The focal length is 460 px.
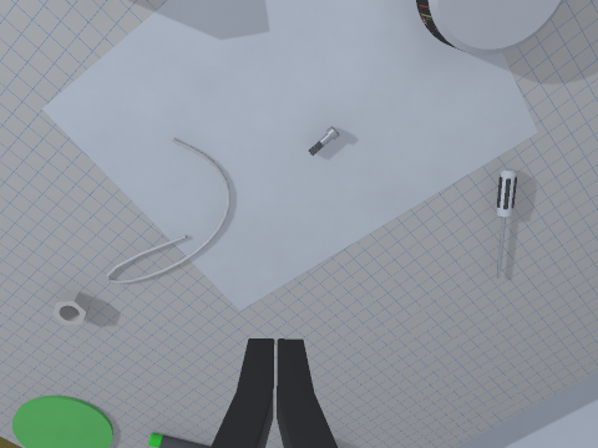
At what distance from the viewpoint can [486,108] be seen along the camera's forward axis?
34.6 cm

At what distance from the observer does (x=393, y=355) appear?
1.506ft

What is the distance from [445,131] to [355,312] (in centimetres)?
18.0

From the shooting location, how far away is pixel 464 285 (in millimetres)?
423

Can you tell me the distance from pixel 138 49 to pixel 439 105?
0.215 m

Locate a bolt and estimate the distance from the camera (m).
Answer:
[324, 141], 0.341 m

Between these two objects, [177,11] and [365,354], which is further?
[365,354]

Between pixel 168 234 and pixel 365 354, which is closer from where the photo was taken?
pixel 168 234

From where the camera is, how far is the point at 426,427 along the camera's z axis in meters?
0.515

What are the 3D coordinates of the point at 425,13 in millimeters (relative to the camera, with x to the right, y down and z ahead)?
(79, -132, 293)

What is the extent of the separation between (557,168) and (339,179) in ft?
0.565

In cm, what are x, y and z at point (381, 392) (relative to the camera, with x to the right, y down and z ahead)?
(8.6, 17.5, 48.4)

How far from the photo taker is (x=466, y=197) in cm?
38.0

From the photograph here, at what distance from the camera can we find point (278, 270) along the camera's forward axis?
1.318ft

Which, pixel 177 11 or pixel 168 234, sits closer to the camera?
pixel 177 11

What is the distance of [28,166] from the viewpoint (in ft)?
1.120

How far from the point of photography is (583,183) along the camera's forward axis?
381 mm

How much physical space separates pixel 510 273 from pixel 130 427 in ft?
1.350

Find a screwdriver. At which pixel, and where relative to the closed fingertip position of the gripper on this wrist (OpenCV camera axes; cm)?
(505, 204), offset (16.9, -5.5, 22.9)

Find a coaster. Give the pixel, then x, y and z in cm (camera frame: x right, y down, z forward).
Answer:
[61, 423], at (-24.7, 20.8, 47.1)
